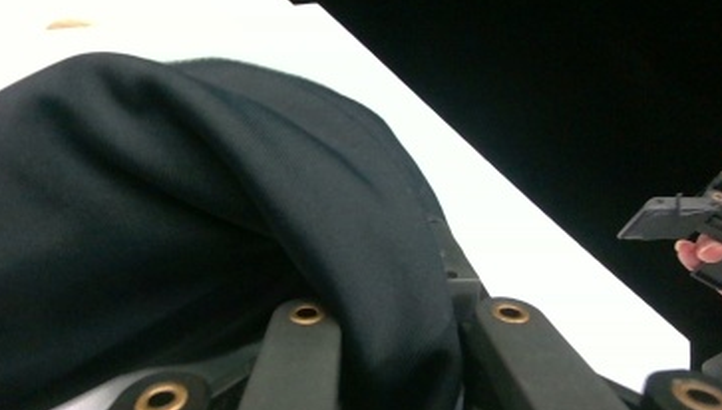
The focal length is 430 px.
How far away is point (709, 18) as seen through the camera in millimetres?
777

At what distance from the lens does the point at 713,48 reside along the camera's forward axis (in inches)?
31.18

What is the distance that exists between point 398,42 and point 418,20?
0.071 m

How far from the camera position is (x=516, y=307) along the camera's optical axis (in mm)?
75

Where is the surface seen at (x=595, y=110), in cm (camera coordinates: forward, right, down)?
(91.5, 48.7, -19.6)

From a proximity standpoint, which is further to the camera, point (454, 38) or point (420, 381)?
point (454, 38)

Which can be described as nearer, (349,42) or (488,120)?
(349,42)

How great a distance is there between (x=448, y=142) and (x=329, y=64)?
139 millimetres

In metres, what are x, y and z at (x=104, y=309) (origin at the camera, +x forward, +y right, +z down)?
(0.084, -0.051, 0.021)

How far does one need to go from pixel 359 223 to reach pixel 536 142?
101.1 cm

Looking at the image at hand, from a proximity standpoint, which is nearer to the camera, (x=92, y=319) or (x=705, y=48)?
(x=92, y=319)

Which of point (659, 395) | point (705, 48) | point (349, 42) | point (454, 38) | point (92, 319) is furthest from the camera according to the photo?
point (454, 38)

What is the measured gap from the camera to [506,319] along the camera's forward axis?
73mm

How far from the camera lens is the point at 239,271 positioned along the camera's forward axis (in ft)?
0.287

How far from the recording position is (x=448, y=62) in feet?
3.352

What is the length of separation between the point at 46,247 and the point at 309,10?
0.442 metres

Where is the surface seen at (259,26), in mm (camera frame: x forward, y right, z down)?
(399, -94, -164)

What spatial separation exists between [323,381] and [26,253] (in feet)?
0.209

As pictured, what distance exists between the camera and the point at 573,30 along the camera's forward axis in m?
0.876

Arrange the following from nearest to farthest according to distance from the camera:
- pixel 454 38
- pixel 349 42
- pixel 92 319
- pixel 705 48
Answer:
pixel 92 319 < pixel 349 42 < pixel 705 48 < pixel 454 38

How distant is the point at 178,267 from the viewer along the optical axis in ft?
0.277

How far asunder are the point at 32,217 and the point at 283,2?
456 millimetres

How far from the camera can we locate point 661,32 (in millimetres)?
813
